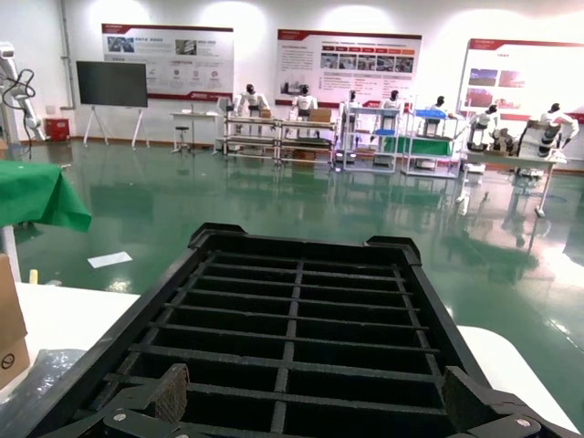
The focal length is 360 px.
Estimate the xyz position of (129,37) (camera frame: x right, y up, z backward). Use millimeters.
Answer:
(-2971, 3310, -6378)

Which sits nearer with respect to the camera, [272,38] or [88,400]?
[88,400]

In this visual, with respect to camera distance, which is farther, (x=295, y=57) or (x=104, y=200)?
(x=295, y=57)

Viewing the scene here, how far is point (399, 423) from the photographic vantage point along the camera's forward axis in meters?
0.287

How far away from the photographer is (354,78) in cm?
650.6

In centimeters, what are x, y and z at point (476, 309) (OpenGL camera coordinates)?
(116.3, -56.3, -225.9)

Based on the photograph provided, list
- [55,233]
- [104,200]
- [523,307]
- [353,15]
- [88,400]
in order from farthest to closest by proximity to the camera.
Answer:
[353,15] > [104,200] > [55,233] > [523,307] > [88,400]

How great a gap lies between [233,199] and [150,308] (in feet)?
12.461

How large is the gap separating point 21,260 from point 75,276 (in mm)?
497

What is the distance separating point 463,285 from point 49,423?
2.720 m

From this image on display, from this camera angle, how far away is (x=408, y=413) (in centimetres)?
28.5

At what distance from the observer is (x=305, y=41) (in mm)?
6393

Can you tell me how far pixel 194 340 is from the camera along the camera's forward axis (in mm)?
373

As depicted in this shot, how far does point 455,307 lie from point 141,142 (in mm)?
6520

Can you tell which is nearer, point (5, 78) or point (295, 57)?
point (5, 78)

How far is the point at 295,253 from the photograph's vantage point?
565 mm

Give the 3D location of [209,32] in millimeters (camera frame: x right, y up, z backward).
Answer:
(-1515, 3390, -6362)

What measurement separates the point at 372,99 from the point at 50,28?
19.245 feet

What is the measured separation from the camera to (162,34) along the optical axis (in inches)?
250.69

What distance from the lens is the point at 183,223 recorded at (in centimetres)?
328.0

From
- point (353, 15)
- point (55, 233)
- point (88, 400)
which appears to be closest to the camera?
point (88, 400)

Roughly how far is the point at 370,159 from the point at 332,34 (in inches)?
91.16

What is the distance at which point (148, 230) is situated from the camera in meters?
3.045
